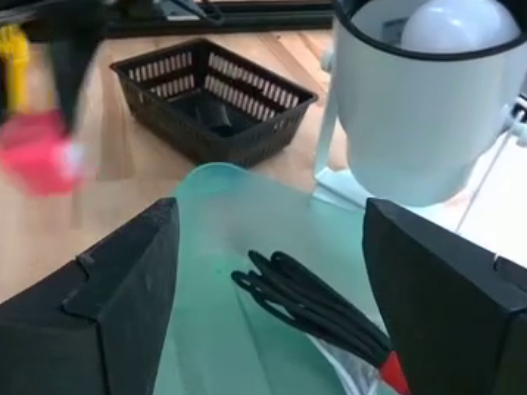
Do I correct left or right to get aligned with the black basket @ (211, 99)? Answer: Left
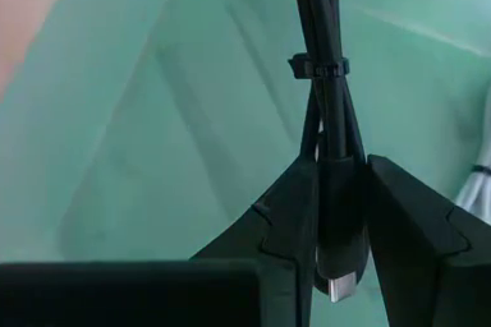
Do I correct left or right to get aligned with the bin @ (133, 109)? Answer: Left
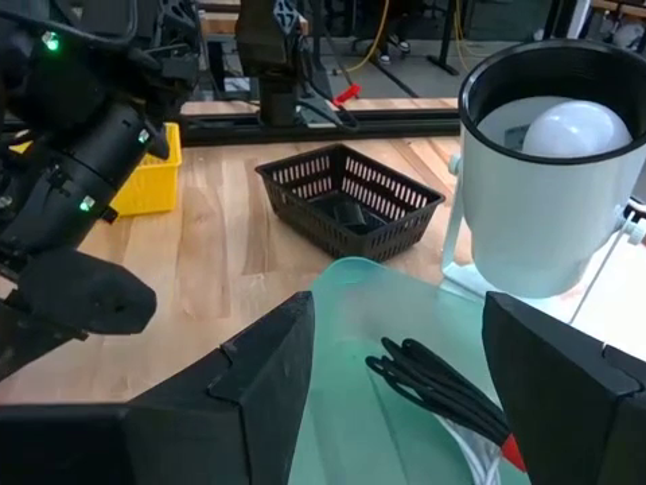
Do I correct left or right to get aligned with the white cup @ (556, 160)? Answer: Right
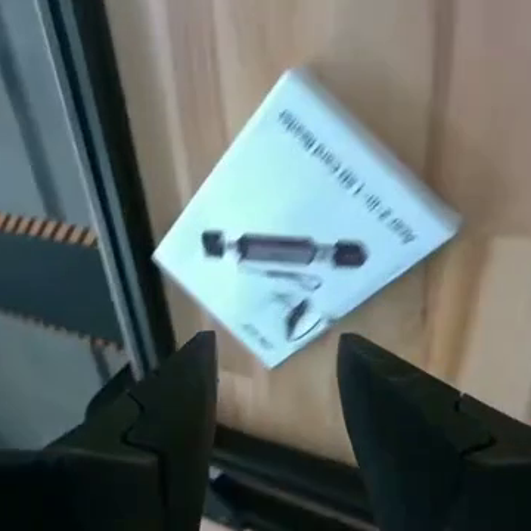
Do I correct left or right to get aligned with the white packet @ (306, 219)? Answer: Right
